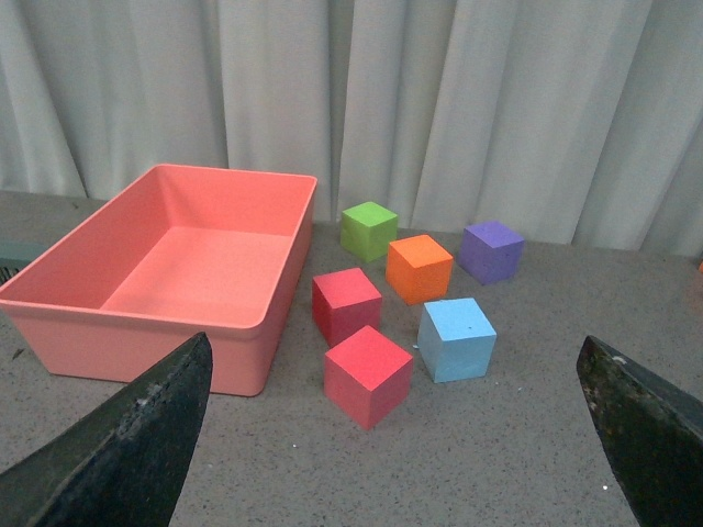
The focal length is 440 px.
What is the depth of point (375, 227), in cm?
61.4
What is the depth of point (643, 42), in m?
0.570
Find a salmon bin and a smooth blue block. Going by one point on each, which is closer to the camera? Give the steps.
Salmon bin: at (196, 249), depth: about 63.9 cm
Smooth blue block: at (455, 335), depth: about 43.0 cm
Comparison: 43.0 < 63.9
Closer to the camera: smooth blue block
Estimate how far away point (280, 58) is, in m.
0.608
